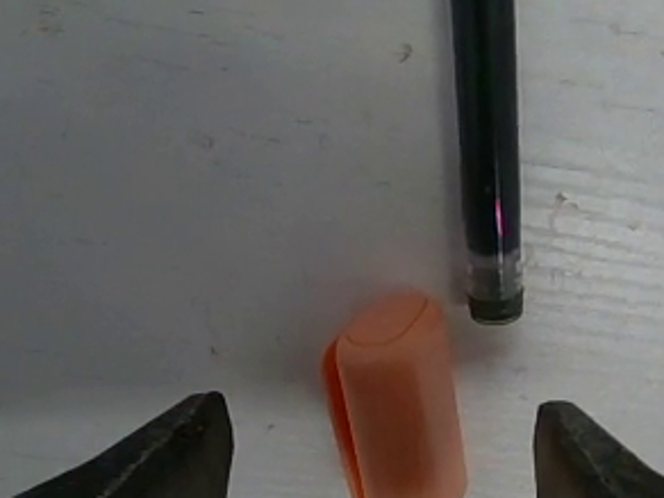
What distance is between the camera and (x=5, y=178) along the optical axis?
14.8 cm

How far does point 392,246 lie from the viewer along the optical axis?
0.503 ft

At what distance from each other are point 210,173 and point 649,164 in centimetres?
7.3

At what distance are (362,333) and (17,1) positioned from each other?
0.072 m

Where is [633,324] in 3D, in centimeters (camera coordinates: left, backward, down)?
(-5.5, -16.0, 1.4)

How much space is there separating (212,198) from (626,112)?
0.069m

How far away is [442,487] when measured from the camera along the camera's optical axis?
0.151m

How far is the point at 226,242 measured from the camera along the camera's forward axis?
0.500 feet

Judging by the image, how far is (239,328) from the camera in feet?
0.520

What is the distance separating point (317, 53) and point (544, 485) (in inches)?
2.98

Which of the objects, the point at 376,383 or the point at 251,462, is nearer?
the point at 376,383

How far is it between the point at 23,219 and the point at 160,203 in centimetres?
2.2

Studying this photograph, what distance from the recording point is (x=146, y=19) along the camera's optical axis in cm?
13.9

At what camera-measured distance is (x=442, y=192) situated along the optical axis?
0.491ft

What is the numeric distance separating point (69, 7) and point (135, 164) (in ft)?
0.082

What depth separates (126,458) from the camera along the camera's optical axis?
11.3 centimetres

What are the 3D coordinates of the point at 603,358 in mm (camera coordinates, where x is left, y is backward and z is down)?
(-51, -162, 20)

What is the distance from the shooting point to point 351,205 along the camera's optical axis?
0.150 m

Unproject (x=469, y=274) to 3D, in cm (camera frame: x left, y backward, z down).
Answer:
(-2.4, -15.2, 0.4)

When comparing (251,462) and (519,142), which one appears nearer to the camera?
(519,142)

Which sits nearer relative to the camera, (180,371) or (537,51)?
(537,51)
